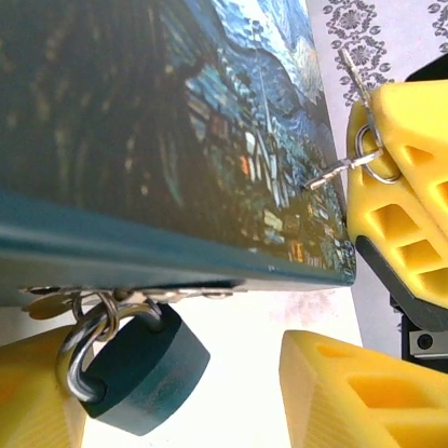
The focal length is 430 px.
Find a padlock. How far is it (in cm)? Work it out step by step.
Pixel: (146, 376)
Endpoints: (84, 409), (178, 315)
Apparent span = sqrt((178 - 84)^2 + (409 - 315)^2) = 133 px
Actual span ≈ 2.5 cm
Depth = focal length * actual span / apparent span = 430 * 2.5 / 133 = 8.1 cm
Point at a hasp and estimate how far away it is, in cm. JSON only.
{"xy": [117, 301], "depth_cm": 8.4}
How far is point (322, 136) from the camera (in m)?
0.12
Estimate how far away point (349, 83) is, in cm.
62.7
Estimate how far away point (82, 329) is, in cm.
8.2
